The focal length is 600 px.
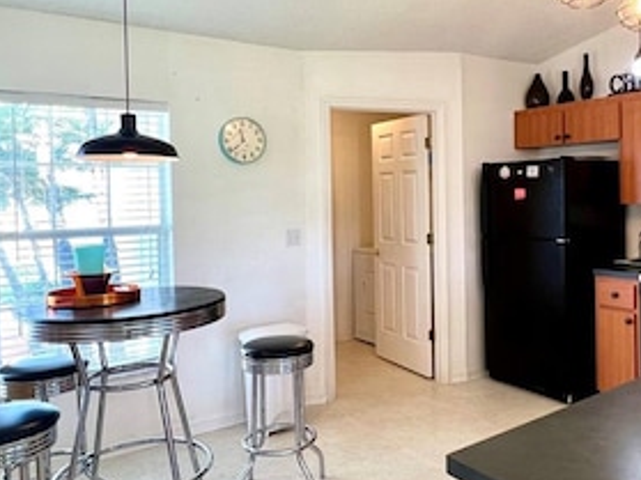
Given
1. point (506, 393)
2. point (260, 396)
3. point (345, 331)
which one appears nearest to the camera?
point (260, 396)

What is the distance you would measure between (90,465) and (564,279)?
9.03 feet

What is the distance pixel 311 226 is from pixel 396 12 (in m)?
1.46

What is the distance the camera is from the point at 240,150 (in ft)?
12.4

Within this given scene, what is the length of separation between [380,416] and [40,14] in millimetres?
2932

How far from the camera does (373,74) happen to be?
404 centimetres

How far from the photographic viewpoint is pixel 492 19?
3682 millimetres

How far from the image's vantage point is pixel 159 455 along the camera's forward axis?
3.52 meters

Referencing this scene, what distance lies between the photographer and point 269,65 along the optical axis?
12.7ft

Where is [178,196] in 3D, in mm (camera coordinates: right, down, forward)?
(-781, -264, 3640)

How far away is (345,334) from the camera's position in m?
5.88

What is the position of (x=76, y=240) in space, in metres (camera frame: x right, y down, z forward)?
(-1.24, -0.02, 3.45)

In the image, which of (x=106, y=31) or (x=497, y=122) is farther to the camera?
(x=497, y=122)

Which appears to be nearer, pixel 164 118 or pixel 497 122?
pixel 164 118

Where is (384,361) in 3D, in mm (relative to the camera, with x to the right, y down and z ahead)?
(569, 992, 5034)

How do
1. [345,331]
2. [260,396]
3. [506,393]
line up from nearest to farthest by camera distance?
1. [260,396]
2. [506,393]
3. [345,331]

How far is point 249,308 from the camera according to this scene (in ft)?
12.9

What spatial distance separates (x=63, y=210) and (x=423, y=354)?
2.60 metres

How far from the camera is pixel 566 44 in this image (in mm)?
4142

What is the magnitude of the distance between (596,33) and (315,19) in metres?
2.04

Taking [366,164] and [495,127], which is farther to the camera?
[366,164]

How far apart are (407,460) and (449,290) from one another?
1442mm

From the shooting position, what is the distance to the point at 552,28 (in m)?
3.88
